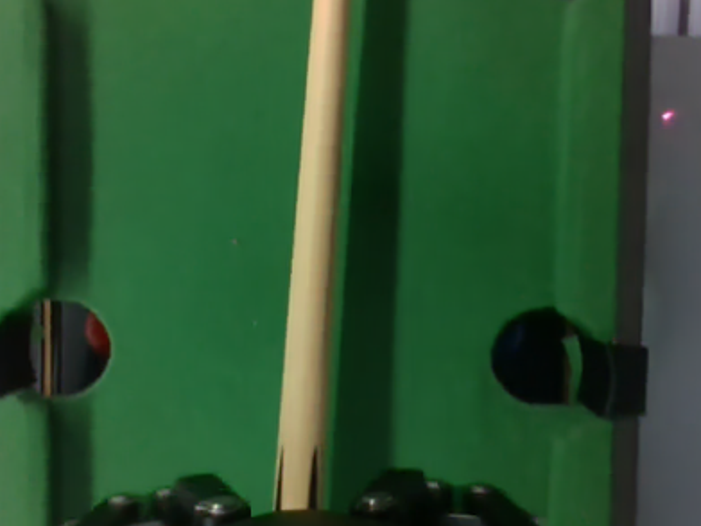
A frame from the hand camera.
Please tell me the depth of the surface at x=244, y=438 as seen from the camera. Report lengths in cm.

29.1 centimeters

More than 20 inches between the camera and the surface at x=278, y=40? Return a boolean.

false

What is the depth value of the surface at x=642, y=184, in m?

0.275 meters

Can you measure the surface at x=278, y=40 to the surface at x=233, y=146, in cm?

4.0 centimeters

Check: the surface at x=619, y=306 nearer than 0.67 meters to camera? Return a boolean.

true

